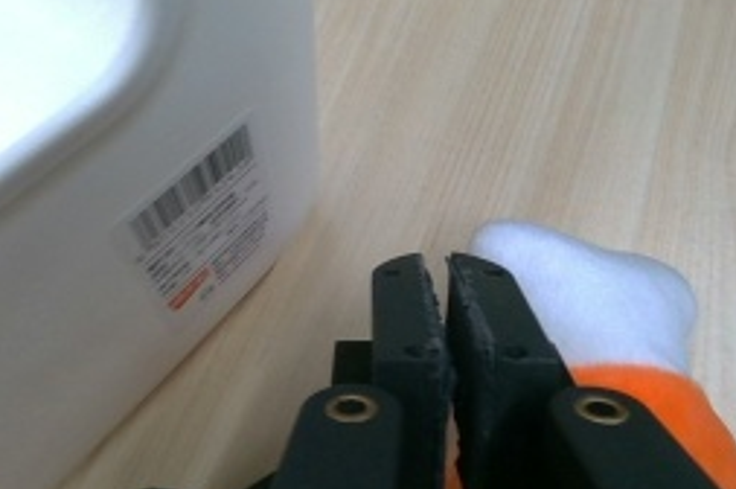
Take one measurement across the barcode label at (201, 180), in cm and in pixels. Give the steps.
Physical span ≈ 2.4 cm
Opposite edges: (137, 237), (248, 139)
Span in the image = √((248 − 137)² + (237 − 139)²) = 148 px
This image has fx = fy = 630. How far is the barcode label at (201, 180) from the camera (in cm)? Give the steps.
Distance from the camera = focal length × physical span ÷ span in the image = 630 × 2.4 ÷ 148 = 10.2 cm
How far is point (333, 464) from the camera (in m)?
0.06
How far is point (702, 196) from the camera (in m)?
0.18
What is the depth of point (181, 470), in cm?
13.9
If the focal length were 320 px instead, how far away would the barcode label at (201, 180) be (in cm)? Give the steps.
Distance from the camera = focal length × physical span ÷ span in the image = 320 × 2.4 ÷ 148 = 5.2 cm
